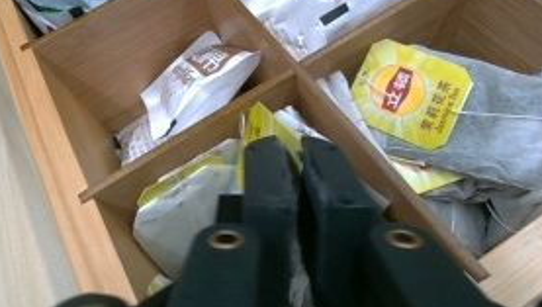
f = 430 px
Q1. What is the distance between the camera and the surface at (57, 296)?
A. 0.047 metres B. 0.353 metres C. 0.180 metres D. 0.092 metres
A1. C

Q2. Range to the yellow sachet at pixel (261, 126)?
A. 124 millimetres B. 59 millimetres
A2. A

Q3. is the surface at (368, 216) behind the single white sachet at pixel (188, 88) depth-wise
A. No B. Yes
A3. A

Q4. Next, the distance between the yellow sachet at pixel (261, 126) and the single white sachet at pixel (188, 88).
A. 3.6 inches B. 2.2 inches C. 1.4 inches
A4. C

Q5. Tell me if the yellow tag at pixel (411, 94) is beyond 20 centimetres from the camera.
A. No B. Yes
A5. A

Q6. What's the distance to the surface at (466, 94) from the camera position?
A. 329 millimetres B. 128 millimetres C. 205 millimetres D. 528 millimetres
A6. B

